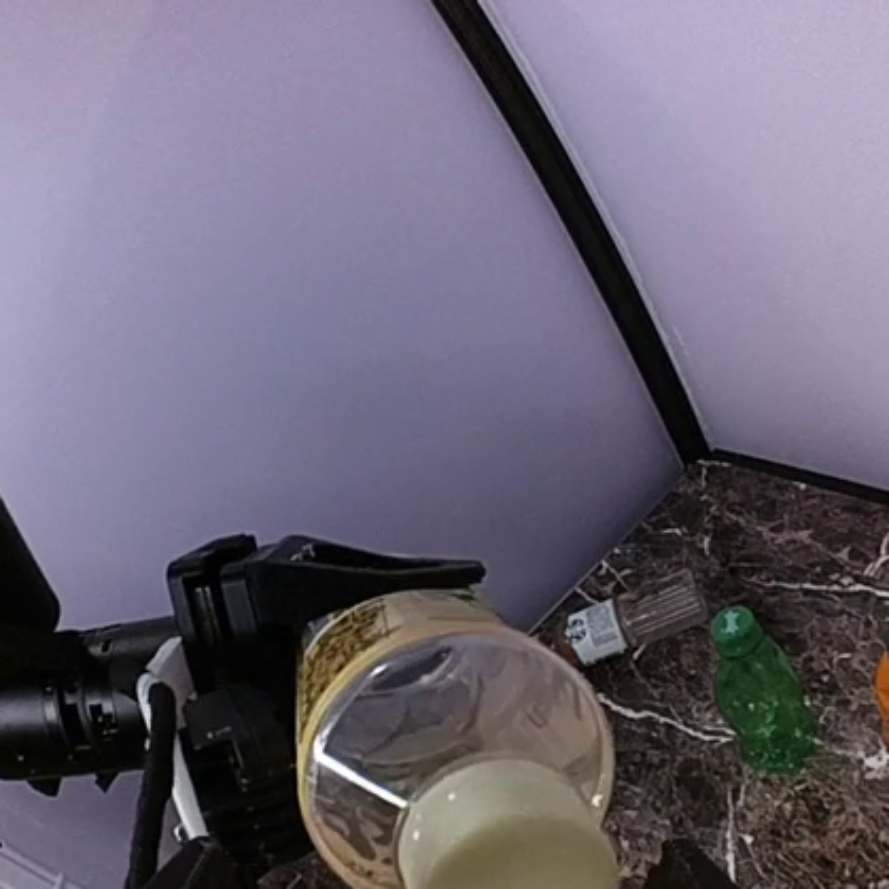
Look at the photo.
**With focus locked on the cap near (506, 853), does the green bottle near (760, 694) sit in front of the focus or behind the focus?**
behind the focus

**Is the green bottle near (760, 694) in the direction the gripper goes when it moves right in the camera image?**
yes

**From the camera's view, is it false that the green bottle near (760, 694) is to the left of the gripper?**
yes

